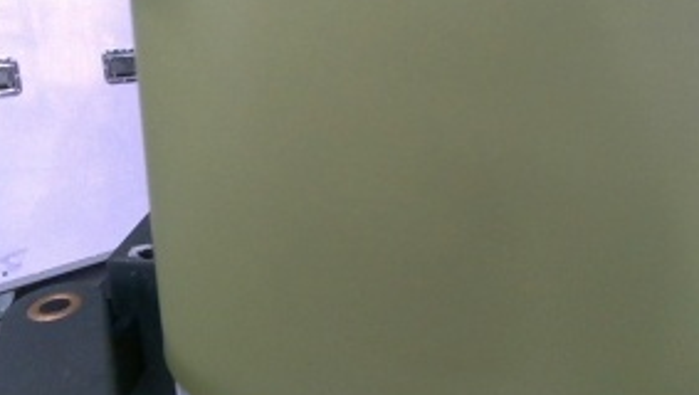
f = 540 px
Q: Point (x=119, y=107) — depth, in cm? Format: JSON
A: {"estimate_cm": 171.0}
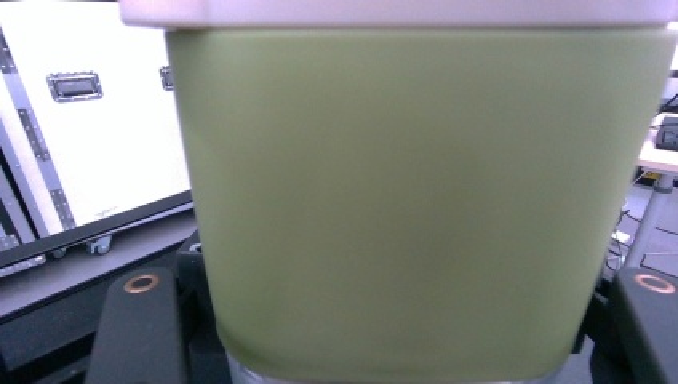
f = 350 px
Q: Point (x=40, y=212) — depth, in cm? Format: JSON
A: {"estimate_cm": 136.8}
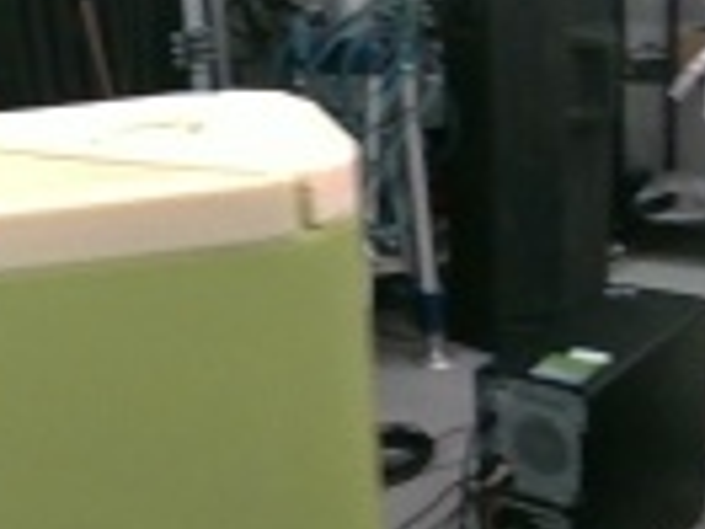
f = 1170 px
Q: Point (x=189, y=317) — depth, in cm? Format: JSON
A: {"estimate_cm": 11.8}
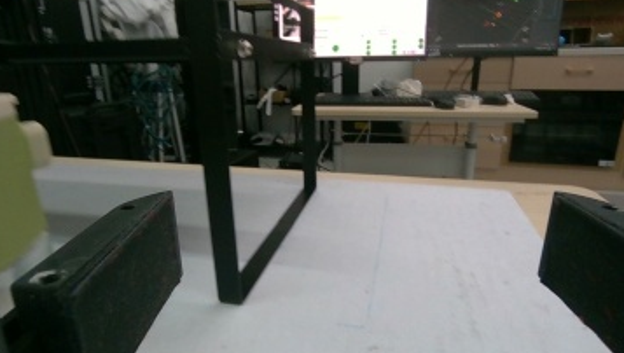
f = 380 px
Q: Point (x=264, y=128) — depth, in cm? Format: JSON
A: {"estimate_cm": 342.4}
